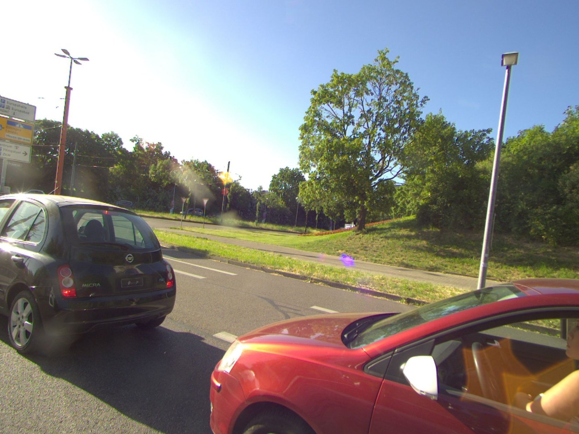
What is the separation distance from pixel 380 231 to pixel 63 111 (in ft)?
87.1

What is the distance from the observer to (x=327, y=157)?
67.2 ft

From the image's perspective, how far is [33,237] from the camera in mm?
3923

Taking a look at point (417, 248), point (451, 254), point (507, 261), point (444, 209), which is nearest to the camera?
point (507, 261)

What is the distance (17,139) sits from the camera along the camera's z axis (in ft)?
64.7

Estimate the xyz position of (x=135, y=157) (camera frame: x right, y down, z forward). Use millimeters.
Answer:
(-31878, -11788, 72527)

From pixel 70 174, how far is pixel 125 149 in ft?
54.6

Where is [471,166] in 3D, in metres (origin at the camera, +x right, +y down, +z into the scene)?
(10.26, -2.70, 20.81)

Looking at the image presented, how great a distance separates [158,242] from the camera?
172 inches

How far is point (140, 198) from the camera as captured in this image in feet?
235

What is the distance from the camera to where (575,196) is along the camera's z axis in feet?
57.0

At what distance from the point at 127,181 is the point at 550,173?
2796 inches

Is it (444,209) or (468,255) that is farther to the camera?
(444,209)

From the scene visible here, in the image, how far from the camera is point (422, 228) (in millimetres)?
22149

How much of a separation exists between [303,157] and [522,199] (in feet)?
38.8

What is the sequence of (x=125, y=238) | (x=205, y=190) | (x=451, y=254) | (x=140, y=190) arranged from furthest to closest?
(x=205, y=190) → (x=140, y=190) → (x=451, y=254) → (x=125, y=238)

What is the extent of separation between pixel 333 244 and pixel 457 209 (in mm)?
7388

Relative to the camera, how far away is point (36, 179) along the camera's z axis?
63666mm

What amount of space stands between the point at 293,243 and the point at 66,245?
22221 millimetres

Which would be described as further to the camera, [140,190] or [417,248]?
[140,190]

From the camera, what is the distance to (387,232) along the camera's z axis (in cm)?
2310

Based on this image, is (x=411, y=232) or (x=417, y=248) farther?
(x=411, y=232)

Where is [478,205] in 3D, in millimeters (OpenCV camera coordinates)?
(10330, -561, 20181)
